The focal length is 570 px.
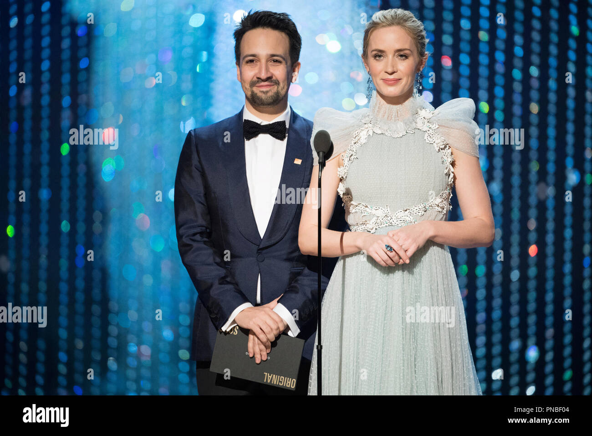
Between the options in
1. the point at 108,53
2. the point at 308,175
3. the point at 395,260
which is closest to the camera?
the point at 395,260

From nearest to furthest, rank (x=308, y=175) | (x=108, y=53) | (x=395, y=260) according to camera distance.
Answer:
(x=395, y=260) < (x=308, y=175) < (x=108, y=53)

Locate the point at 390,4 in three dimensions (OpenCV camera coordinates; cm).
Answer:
(45, -103, 274)

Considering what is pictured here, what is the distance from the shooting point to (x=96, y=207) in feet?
9.47

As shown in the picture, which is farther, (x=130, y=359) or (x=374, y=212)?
(x=130, y=359)

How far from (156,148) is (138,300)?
77cm

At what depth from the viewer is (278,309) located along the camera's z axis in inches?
89.5

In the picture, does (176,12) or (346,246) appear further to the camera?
(176,12)

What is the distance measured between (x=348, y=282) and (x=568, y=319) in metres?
1.36

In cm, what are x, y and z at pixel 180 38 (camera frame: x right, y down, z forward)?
(-57, -88, 280)

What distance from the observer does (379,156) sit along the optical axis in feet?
6.97

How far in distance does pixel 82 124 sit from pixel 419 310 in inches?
74.6

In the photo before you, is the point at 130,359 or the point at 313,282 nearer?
the point at 313,282

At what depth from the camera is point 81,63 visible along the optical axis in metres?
2.86

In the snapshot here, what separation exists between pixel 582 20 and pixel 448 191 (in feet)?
4.56

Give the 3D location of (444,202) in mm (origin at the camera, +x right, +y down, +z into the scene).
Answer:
(557, -59, 2129)

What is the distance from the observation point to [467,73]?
2754mm

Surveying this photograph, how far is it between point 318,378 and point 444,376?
0.46 m

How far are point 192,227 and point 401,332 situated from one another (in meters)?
0.96

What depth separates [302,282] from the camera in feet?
7.63

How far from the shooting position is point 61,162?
2910 millimetres

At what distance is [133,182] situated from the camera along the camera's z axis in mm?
2854

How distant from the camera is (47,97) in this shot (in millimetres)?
2898
